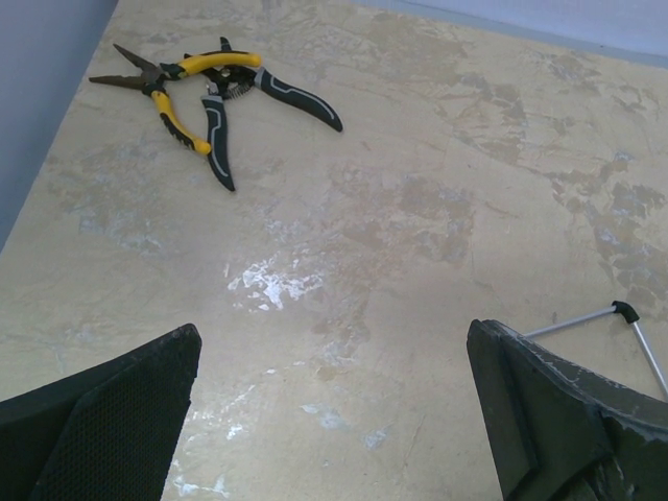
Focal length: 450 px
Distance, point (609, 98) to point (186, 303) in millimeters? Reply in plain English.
About 495 mm.
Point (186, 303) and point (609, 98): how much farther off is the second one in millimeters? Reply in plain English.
Approximately 107 mm.
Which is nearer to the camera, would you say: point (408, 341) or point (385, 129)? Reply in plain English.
It looks like point (408, 341) is nearer.
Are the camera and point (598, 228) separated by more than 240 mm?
yes
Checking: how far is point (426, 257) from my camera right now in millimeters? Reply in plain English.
I'd say 403 mm.
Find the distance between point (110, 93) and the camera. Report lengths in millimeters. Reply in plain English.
446 mm from the camera.
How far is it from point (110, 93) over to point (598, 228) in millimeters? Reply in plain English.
It comes to 494 mm.
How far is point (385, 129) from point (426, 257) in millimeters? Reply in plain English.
Roughly 139 mm.
